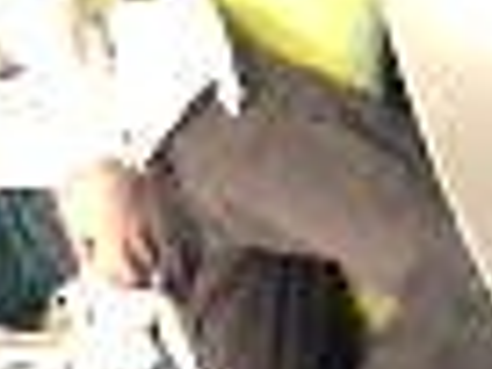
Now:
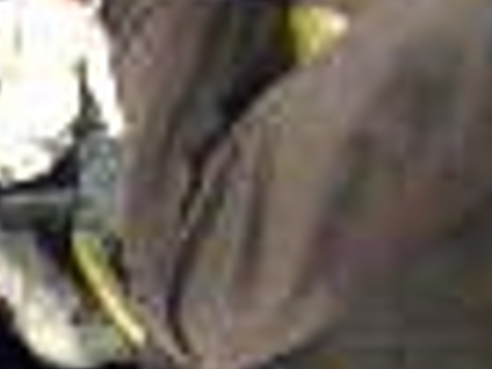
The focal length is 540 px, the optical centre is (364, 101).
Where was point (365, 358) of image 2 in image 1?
out of view
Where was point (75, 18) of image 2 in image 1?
[140, 295]
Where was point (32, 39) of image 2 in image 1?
[103, 312]
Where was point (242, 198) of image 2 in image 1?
out of view
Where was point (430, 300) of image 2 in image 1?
out of view
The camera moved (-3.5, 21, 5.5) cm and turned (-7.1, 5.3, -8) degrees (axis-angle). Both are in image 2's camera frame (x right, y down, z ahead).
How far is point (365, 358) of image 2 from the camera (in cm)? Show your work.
Match in image 1: out of view, so can't triangulate
Depth by eye: about 133.6 cm
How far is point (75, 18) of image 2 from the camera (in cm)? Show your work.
Match in image 1: (140, 295)
Lens distortion: too large to triangulate
Depth by eye: about 54.6 cm
